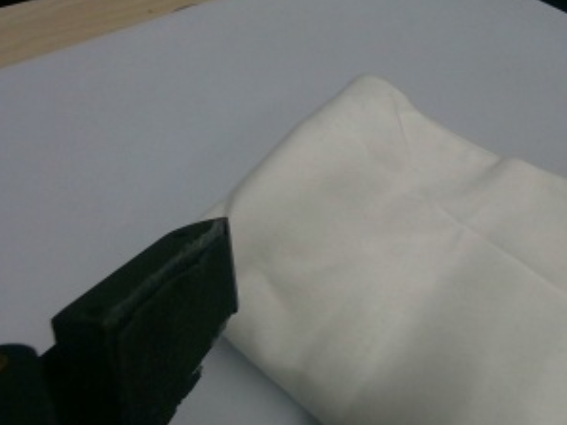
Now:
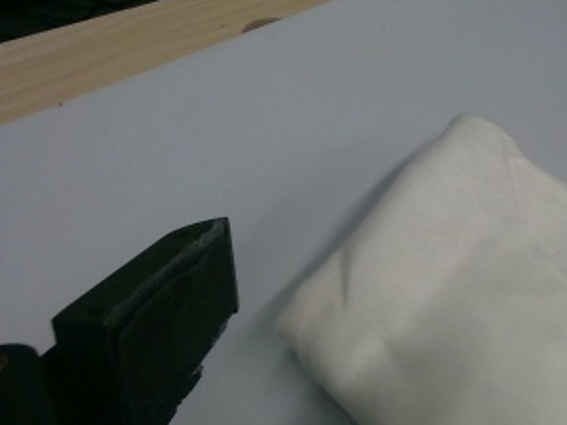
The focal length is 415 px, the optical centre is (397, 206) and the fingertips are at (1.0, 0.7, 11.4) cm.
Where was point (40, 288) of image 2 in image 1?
out of view
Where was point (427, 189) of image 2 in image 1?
[317, 141]
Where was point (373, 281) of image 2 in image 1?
[256, 220]
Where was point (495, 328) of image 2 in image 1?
[380, 263]
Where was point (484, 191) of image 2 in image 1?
[374, 142]
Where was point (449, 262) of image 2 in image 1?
[337, 205]
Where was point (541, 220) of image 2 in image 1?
[431, 167]
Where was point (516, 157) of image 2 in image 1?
[408, 111]
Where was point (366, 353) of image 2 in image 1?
[251, 288]
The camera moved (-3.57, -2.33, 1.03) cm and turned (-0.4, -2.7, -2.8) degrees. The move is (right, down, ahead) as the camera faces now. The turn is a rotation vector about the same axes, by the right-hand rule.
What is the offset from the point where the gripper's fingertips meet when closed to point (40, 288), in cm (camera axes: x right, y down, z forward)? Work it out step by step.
Same point in image 1: out of view, so can't triangulate
Estimated depth ≈ 14.9 cm
Right of the camera ≈ -13.0 cm
Down from the camera ≈ 3.0 cm
From the fingertips = (right, down, depth) - fingertips = (-13.0, 3.0, 14.9) - (1.0, 0.7, 11.4) = (-14.0, 2.3, 3.5) cm
Between the fingers? no
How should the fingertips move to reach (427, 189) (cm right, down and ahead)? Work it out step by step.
Same point in image 1: (317, 141)
Lens distortion: small
Corrected for the turn = (317, 141) rotated by (0.4, 2.7, 2.8) degrees = (340, 135)
Disparity in x = 340 - 427 = -87 px
Pixels from centre = 340 - 397 = -57 px
Depth = (focal length · move right - pixels from centre · move ahead) / disparity = (415 · (-3.57) - (-57) · 1.03) / (-87) = (-1481.55 - (-58.71)) / (-87) = -1422.84 / (-87) = 16.4 cm
Right of the camera = (x - centre x) · depth / focal length = (427 - 397) · 16.4 / 415 = 1.2 cm
Down from the camera = (y - centre y) · depth / focal length = (189 - 206) · 16.4 / 415 = -0.7 cm
From the fingertips = (right, down, depth) - fingertips = (1.2, -0.7, 16.4) - (1.0, 0.7, 11.4) = (0.2, -1.4, 5.0) cm
Between the fingers? no
